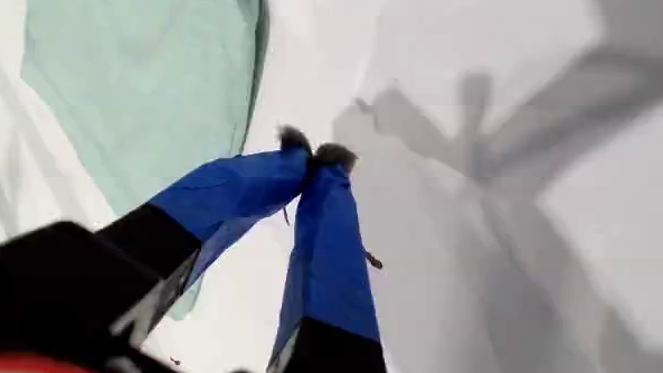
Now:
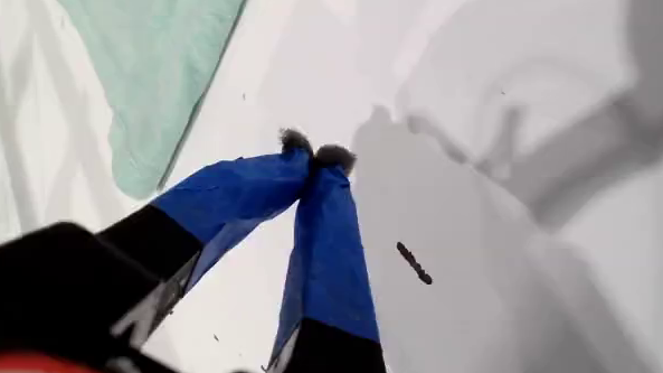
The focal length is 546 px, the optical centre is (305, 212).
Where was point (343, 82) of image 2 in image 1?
[269, 92]
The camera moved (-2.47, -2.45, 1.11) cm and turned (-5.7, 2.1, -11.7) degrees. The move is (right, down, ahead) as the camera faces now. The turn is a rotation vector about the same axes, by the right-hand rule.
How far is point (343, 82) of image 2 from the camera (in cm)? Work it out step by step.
In image 1: (269, 92)
Lens distortion: small
Corrected for the turn = (269, 92) rotated by (5.7, -2.1, 11.7) degrees = (279, 27)
Disparity in x = 279 − 343 = -64 px
Pixels from centre = 279 − 305 = -26 px
Depth = (focal length × move right − pixels from centre × move ahead) ÷ disparity = (546 × (-2.47) − (-26) × 1.11) ÷ (-64) = (-1348.62 − (-28.86)) ÷ (-64) = -1319.76 ÷ (-64) = 20.6 cm
